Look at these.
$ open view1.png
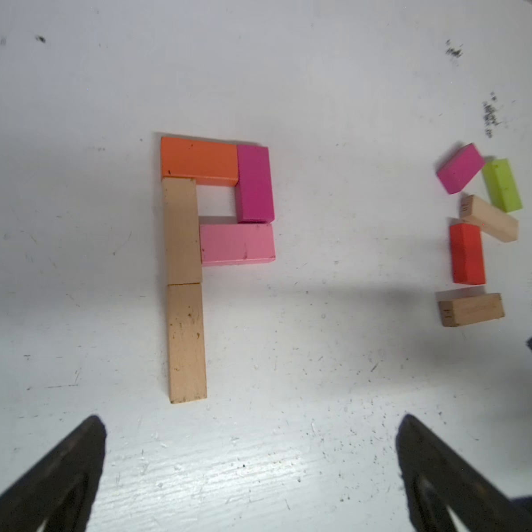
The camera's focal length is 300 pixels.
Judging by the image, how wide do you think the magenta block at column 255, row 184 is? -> Best guess: 31 millimetres.
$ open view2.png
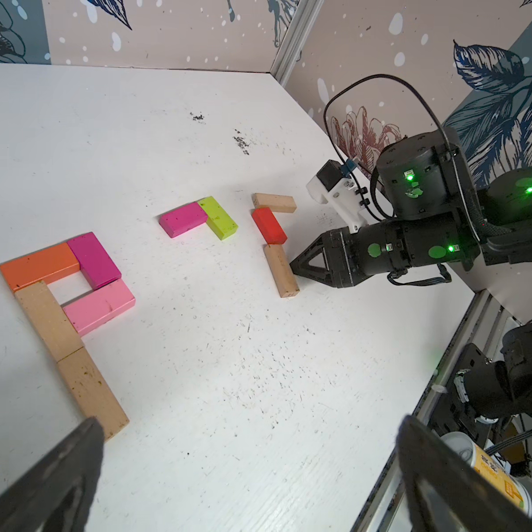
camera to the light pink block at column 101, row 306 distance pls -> 294 millimetres or so.
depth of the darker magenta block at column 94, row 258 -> Estimated at 317 millimetres.
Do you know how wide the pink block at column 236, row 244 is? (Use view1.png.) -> roughly 29 millimetres
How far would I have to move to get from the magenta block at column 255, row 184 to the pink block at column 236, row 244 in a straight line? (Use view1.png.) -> ~51 millimetres
